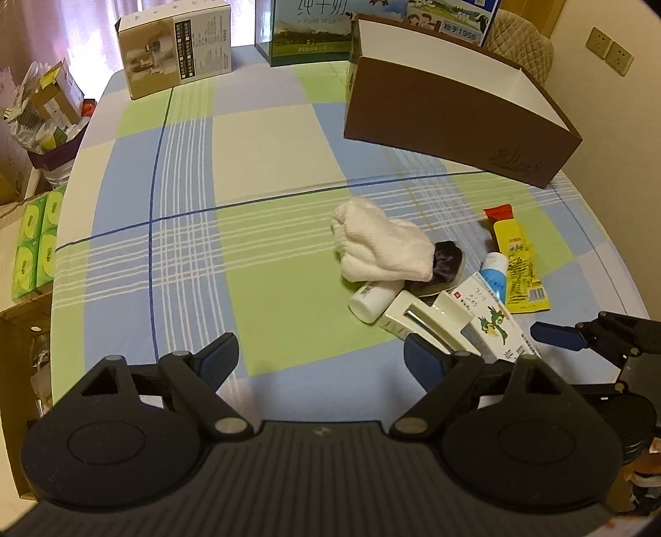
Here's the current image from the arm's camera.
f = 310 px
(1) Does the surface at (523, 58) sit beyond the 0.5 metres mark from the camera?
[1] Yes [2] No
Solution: [1] Yes
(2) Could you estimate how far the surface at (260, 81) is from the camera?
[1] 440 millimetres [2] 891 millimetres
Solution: [1] 440 millimetres
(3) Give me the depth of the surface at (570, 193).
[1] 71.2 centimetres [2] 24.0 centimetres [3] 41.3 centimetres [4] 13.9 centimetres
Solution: [3] 41.3 centimetres
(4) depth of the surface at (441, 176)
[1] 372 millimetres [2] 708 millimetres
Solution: [1] 372 millimetres
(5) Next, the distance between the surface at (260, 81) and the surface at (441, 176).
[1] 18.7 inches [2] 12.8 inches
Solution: [2] 12.8 inches
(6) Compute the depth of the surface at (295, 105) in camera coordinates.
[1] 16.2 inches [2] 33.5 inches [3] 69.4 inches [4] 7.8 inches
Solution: [1] 16.2 inches
